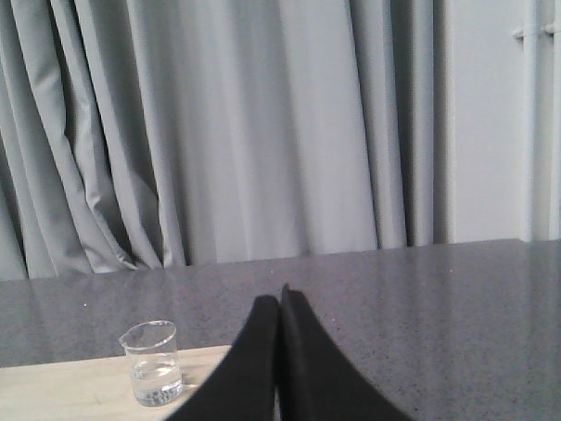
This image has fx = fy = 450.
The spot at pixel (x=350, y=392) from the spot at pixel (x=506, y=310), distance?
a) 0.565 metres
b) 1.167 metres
a) 0.565 metres
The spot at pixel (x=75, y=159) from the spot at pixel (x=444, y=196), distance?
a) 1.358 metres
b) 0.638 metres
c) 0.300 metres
b) 0.638 metres
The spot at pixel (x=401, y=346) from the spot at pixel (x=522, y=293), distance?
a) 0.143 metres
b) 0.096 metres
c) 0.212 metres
c) 0.212 metres
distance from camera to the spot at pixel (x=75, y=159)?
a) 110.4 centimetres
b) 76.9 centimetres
b) 76.9 centimetres
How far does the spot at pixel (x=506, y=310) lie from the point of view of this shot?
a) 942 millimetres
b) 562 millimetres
b) 562 millimetres
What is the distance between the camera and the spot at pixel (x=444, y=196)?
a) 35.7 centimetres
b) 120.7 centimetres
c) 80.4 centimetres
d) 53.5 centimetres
c) 80.4 centimetres
